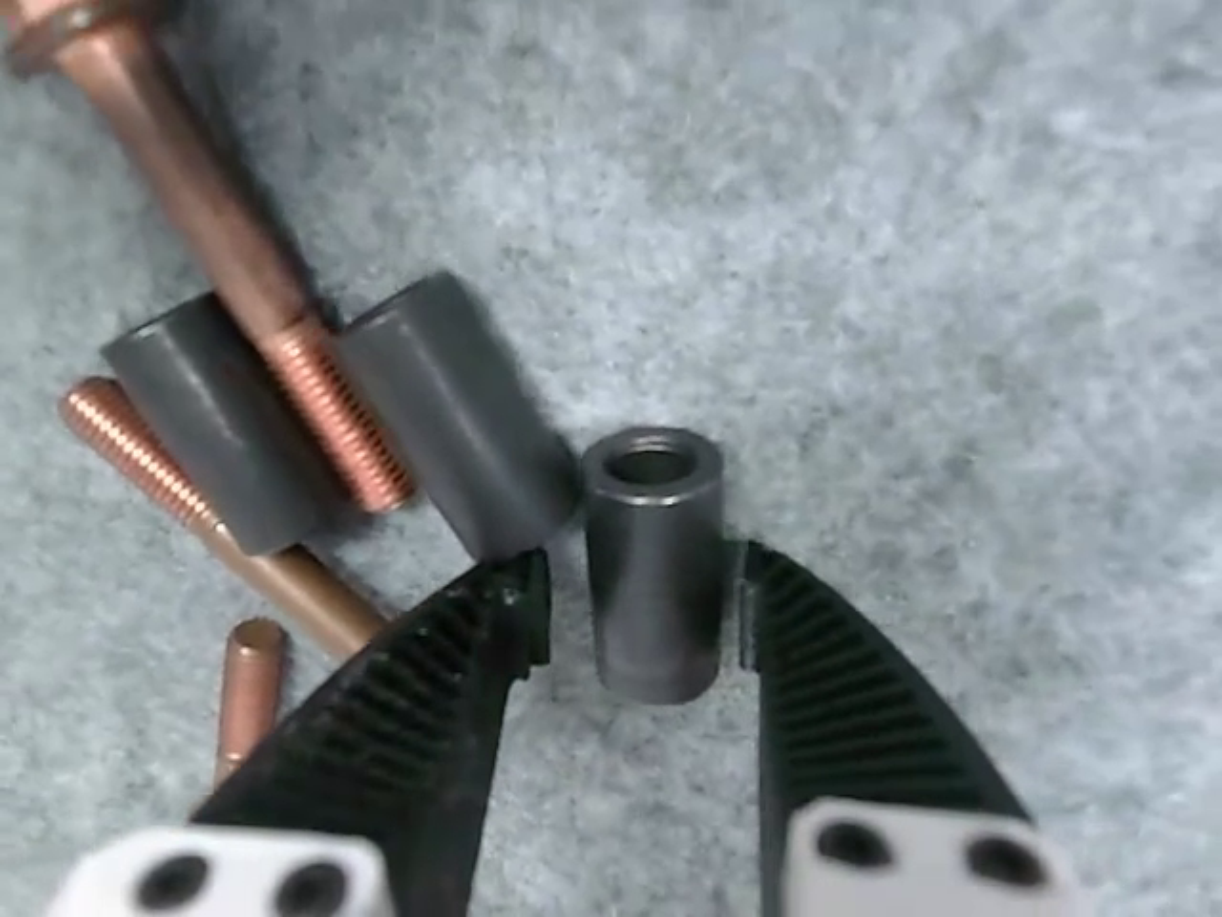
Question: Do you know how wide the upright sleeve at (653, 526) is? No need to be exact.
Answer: 2 centimetres

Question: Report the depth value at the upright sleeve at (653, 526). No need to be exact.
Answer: 11 centimetres

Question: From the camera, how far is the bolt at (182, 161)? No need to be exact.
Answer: 10 centimetres

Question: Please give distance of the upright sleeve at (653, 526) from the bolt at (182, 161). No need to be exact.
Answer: 7 centimetres

